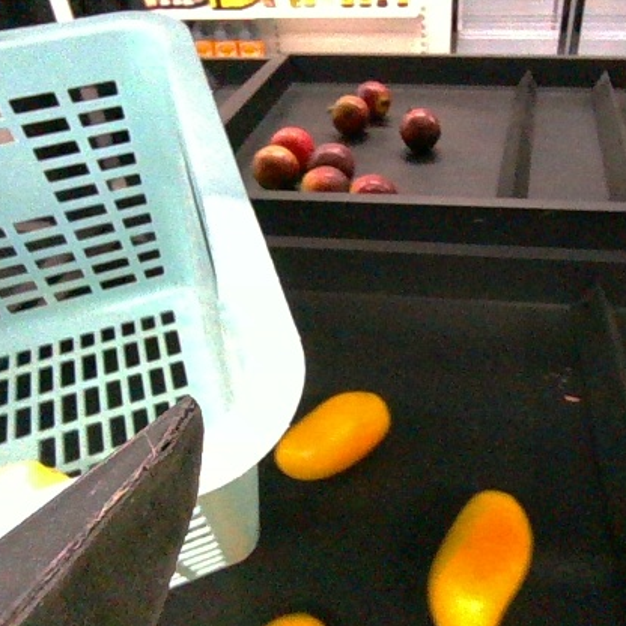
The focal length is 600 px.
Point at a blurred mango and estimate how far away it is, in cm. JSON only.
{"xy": [480, 563], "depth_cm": 44.7}
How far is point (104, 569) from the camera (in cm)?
7.2
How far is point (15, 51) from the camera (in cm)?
30.7
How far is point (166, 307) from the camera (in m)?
0.43
